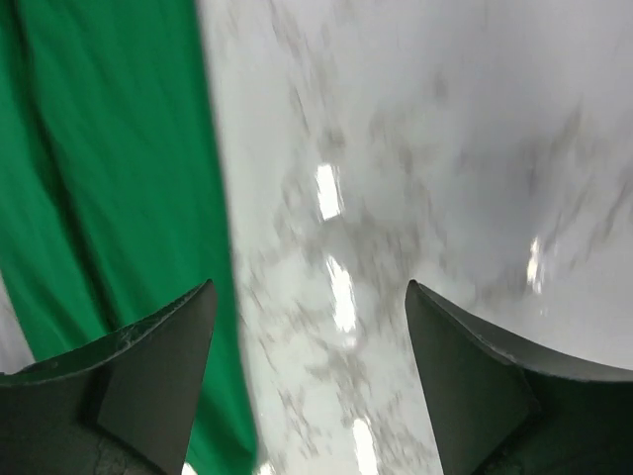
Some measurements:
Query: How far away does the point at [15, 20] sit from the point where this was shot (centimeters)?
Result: about 22.9 cm
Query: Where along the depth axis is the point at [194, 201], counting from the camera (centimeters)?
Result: about 21.0 cm
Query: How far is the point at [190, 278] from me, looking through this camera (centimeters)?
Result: about 22.3 cm
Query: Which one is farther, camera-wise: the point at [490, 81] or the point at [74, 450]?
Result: the point at [490, 81]
